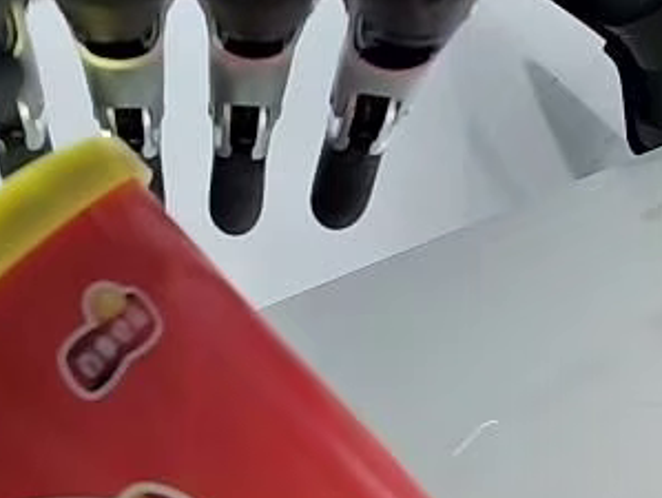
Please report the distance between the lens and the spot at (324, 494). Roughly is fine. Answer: 72 mm
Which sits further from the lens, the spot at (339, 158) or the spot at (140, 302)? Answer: the spot at (339, 158)
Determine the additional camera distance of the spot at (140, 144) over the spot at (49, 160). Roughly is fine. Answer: 93 mm
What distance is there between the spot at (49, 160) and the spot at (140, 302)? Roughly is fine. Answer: 18 mm
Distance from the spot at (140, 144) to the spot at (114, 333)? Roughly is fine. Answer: 104 mm
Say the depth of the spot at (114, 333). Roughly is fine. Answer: 67 mm
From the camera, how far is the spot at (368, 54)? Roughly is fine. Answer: 130 mm
